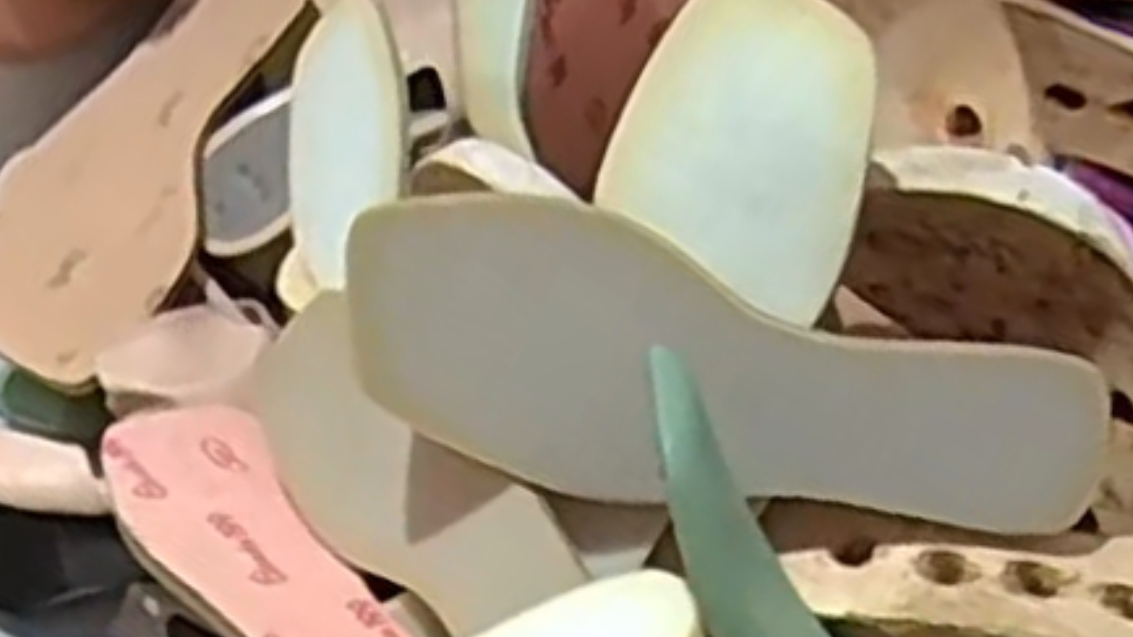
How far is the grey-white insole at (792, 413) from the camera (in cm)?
52.0
